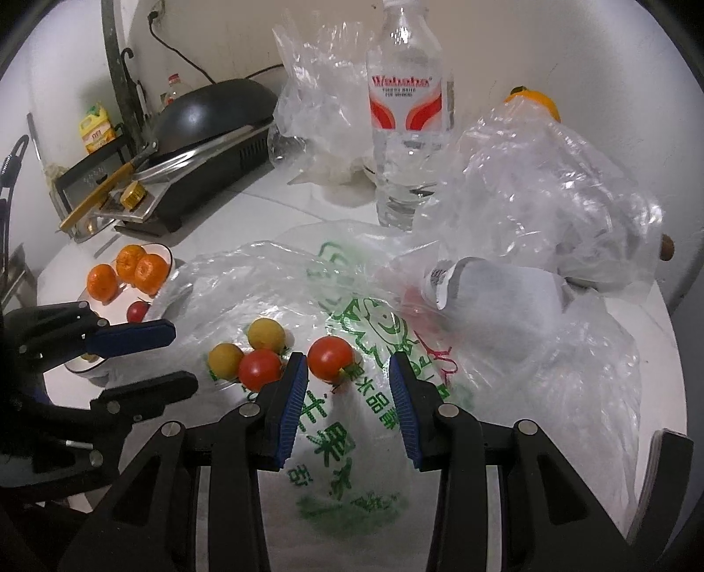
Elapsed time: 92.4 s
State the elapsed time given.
The elapsed time is 92.4 s.
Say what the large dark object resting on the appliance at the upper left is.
A black wok
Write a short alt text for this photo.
A robot gripper reaches towards small fruits on a plastic bag spread over a cluttered white table.
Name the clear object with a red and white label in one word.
Bottle
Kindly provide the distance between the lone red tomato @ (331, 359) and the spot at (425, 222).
9.8 centimetres
